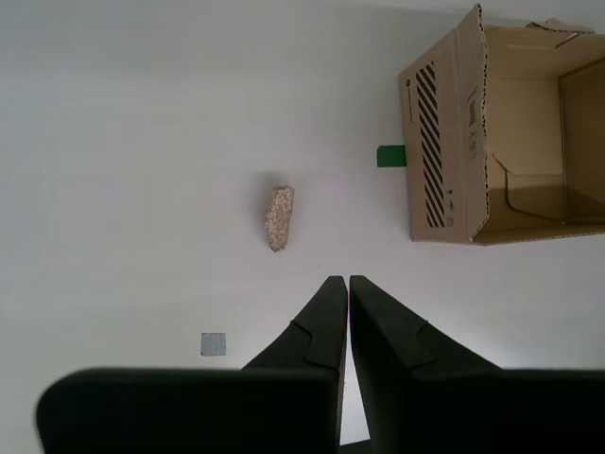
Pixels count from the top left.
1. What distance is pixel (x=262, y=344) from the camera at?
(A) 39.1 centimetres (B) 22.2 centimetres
(A)
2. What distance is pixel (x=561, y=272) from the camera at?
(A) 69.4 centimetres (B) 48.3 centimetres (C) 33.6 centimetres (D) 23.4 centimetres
(B)
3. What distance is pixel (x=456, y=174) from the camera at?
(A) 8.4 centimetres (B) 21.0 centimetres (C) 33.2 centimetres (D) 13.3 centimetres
(C)
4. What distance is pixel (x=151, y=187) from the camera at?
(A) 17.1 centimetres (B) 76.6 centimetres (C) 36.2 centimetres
(C)
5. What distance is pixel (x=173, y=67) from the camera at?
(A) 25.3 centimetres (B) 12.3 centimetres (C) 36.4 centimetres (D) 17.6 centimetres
(C)
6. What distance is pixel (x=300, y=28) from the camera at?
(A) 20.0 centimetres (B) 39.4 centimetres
(B)
